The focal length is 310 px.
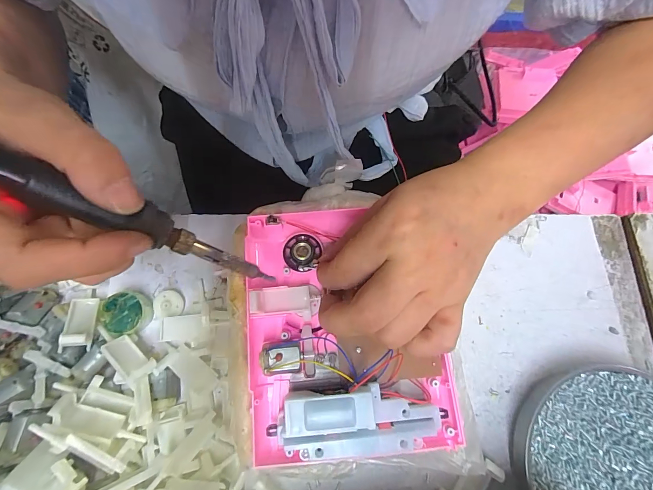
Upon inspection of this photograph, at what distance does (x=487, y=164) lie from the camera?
0.625 ft

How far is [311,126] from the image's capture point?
26.2cm

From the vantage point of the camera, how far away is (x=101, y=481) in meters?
0.210

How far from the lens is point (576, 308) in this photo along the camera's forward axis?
26.1 centimetres

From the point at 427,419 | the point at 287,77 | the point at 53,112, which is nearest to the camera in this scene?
the point at 53,112

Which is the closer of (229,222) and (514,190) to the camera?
(514,190)

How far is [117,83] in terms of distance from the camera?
44.4cm

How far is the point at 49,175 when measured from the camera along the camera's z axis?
125mm

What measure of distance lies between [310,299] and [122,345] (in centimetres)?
14.4

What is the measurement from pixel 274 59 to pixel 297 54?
0.049 ft

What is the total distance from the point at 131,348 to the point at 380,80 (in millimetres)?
266

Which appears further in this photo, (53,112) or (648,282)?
(648,282)

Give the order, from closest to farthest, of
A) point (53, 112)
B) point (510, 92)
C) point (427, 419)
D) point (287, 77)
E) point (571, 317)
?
1. point (53, 112)
2. point (427, 419)
3. point (287, 77)
4. point (571, 317)
5. point (510, 92)

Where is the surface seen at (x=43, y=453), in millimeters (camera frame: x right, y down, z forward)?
(-175, 129, 192)

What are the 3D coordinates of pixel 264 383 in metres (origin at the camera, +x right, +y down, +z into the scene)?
(-0.042, 0.094, 0.211)

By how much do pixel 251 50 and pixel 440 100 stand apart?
11.87 inches

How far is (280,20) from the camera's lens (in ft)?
0.608

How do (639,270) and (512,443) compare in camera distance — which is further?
(639,270)

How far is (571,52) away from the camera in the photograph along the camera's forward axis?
68.5 cm

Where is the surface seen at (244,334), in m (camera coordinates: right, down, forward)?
(-0.056, 0.060, 0.210)

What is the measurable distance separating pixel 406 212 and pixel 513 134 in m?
0.101

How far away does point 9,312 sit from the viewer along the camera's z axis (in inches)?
8.90

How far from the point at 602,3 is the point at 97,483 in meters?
0.451
